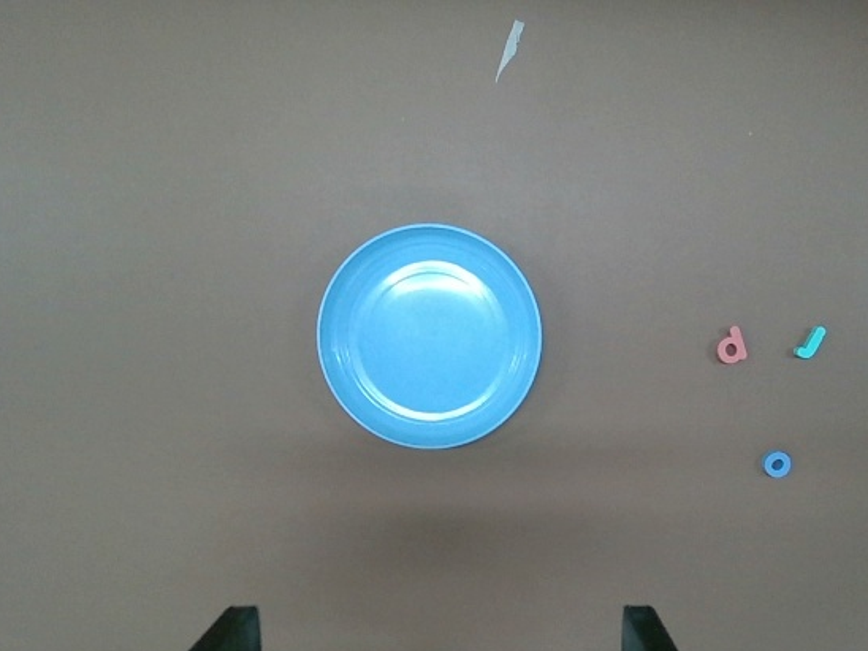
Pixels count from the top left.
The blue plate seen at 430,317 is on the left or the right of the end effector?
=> Left
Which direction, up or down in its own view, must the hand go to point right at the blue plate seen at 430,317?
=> Up
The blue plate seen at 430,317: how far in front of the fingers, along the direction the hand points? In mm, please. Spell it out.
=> Three hundred ninety-eight millimetres
